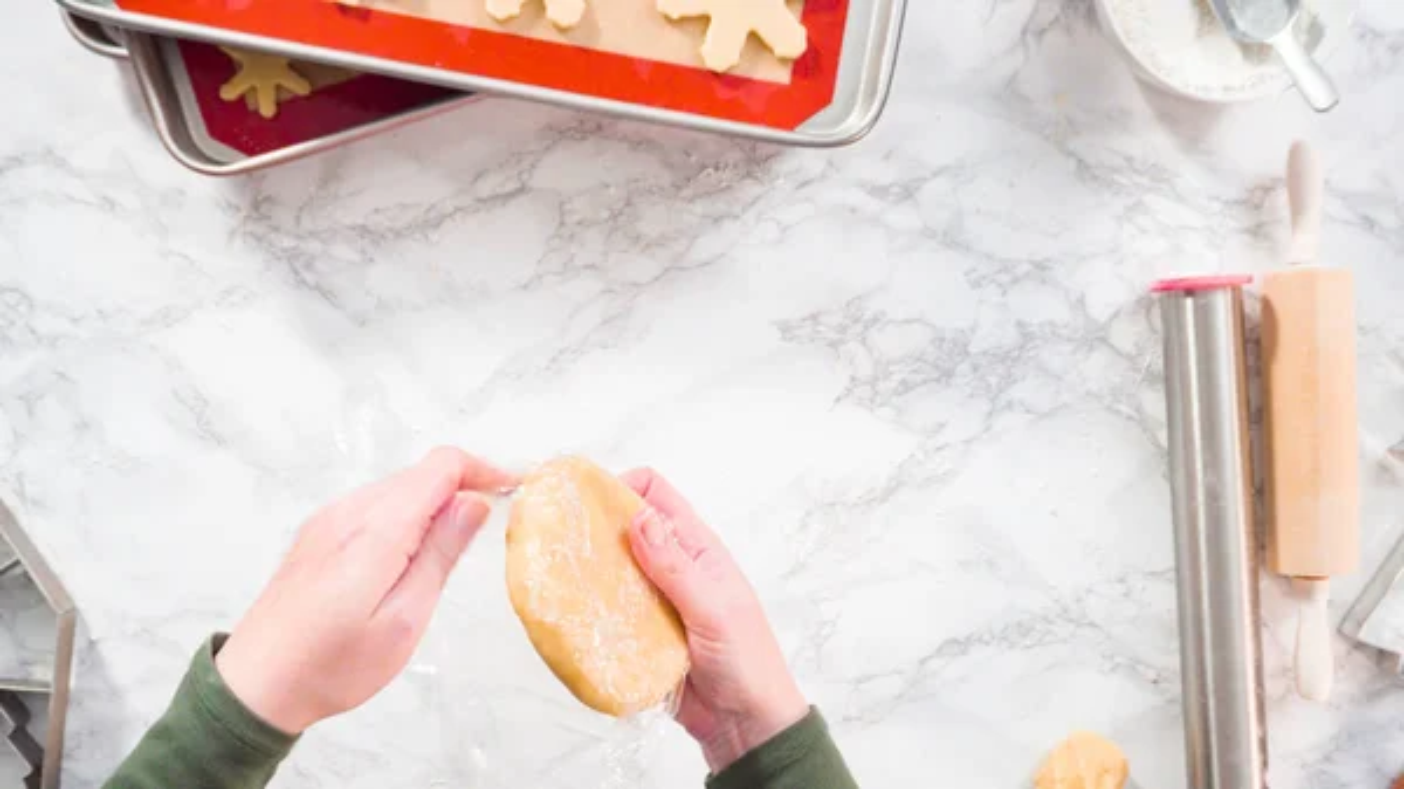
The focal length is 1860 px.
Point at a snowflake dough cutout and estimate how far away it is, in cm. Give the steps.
Position in the image: (263, 80)
Endpoints: (235, 73), (310, 90)
Size in pixels = sqrt((310 - 235)^2 + (90 - 73)^2) = 77 px
Actual size: about 4.4 cm
Depth = focal length * actual size / size in pixels = 1860 * 4.4 / 77 = 106.3 cm
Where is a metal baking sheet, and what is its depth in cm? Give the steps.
Position in the image: (218, 148)
Endpoints: (143, 97), (476, 97)
Size in pixels = 476 - 143 = 333 px
Actual size: about 19.0 cm
Depth = focal length * actual size / size in pixels = 1860 * 19.0 / 333 = 106.1 cm
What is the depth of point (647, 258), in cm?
113.1
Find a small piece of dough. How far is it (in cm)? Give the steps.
Position in the image: (590, 591)
Endpoints: (541, 467), (639, 710)
Size in pixels = sqrt((639 - 541)^2 + (710 - 467)^2) = 262 px
Actual size: about 13.3 cm
Depth = focal length * actual size / size in pixels = 1860 * 13.3 / 262 = 94.4 cm
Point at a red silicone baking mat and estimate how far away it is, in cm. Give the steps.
Position in the image: (296, 111)
Endpoints: (195, 101), (462, 94)
Size in pixels = sqrt((462 - 195)^2 + (101 - 94)^2) = 267 px
Actual size: about 15.5 cm
Depth = focal length * actual size / size in pixels = 1860 * 15.5 / 267 = 108.0 cm
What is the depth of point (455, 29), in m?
1.04
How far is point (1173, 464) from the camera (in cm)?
113.1
